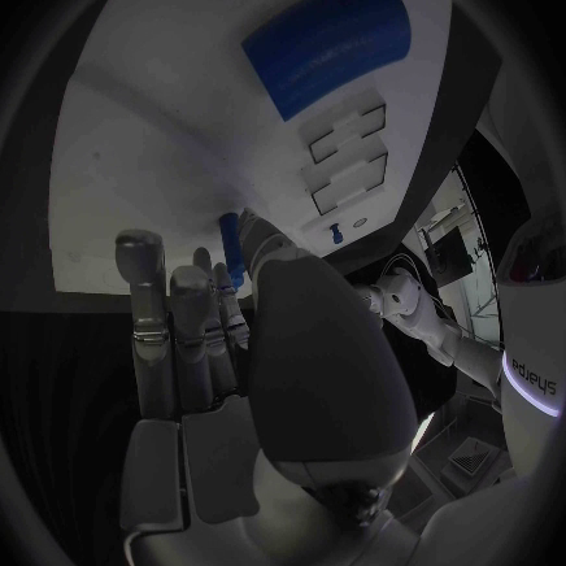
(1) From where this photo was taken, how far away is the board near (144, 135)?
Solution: 2.1 inches
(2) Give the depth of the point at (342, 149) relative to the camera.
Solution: 4.1 inches
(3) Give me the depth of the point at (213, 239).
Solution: 5.9 inches
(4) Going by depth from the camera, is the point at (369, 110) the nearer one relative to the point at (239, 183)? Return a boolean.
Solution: true
